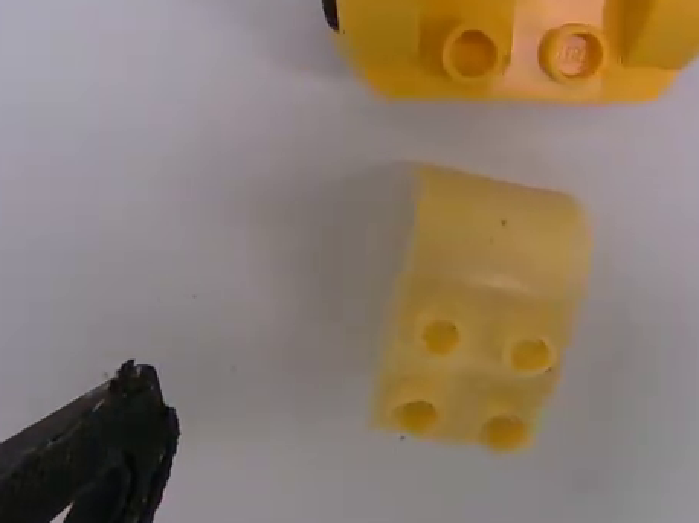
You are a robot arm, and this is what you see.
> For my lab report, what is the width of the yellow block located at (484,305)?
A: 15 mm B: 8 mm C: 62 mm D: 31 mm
D
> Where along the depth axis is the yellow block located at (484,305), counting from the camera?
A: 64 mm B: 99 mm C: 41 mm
B
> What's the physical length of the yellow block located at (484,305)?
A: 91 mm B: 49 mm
B
